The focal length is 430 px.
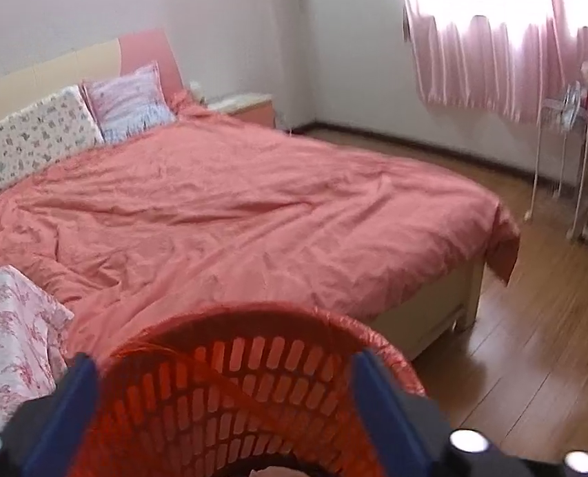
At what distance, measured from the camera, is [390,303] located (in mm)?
839

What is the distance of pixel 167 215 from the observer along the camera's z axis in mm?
1193

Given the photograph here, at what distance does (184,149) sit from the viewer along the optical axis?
1.738 meters

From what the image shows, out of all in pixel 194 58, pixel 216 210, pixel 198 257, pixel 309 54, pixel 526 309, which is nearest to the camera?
pixel 198 257

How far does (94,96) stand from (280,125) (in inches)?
57.20

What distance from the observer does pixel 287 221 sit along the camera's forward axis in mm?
1051

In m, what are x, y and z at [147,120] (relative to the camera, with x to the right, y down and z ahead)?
(-0.760, -0.640, 2.099)

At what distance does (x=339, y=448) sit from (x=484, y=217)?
815mm

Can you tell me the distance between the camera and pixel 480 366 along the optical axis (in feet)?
3.773

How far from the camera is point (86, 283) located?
2.989ft

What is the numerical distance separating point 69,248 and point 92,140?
1.079 meters

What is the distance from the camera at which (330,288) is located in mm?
787

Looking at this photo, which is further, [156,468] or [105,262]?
[105,262]

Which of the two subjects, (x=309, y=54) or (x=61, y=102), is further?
(x=309, y=54)

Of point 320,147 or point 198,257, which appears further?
point 320,147

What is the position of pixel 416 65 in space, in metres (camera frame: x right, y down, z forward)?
(0.765, -1.037, 2.350)

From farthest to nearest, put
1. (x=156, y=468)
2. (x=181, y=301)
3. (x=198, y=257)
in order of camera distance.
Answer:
(x=198, y=257) → (x=181, y=301) → (x=156, y=468)

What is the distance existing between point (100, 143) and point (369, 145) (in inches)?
68.24

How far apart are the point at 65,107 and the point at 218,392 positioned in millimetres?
2019

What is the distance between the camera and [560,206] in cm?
187.2

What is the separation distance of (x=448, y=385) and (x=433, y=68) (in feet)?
6.032

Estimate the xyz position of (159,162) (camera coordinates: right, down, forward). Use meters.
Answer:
(-0.539, -0.316, 1.644)

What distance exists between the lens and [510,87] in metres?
1.895
